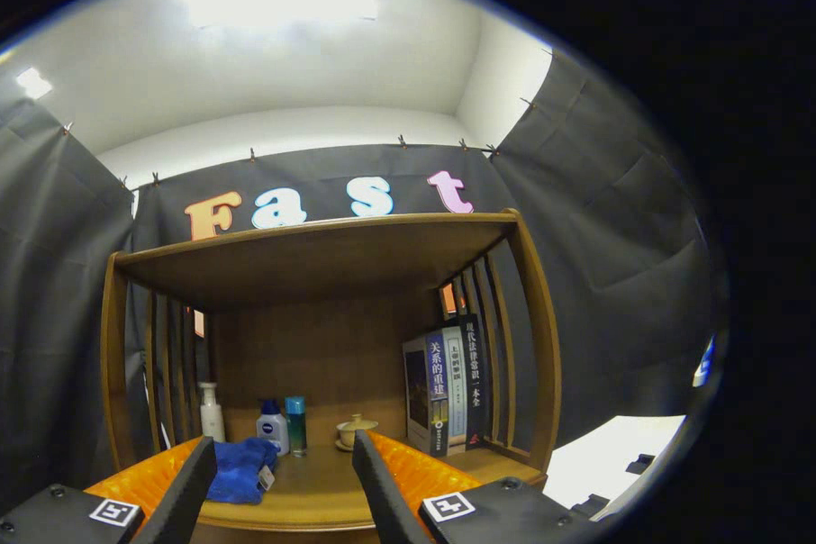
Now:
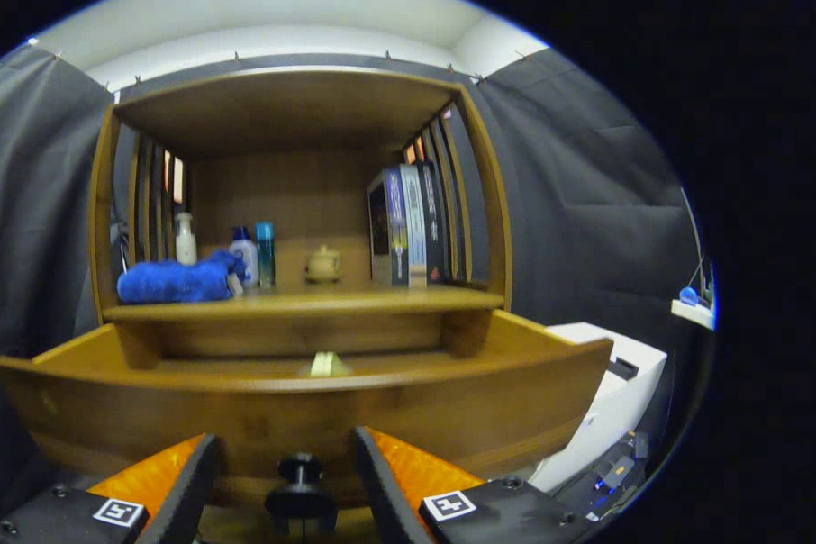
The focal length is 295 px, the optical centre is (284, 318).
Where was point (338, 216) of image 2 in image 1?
[370, 370]
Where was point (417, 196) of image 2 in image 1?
[460, 364]
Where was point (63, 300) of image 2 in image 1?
[83, 426]
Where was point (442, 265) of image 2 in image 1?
[483, 428]
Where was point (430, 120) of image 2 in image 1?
[475, 258]
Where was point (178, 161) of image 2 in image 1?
[198, 315]
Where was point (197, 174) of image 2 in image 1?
[219, 326]
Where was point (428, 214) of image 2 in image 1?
[471, 381]
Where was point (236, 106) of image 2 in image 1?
[257, 267]
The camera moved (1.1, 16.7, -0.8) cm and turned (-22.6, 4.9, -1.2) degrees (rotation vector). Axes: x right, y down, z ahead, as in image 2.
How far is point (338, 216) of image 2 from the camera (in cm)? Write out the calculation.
In image 1: (370, 370)
Lens distortion: too large to triangulate
Depth ≈ 65.1 cm
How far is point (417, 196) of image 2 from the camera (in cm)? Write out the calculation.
In image 1: (460, 364)
Lens distortion: too large to triangulate
Depth ≈ 45.1 cm
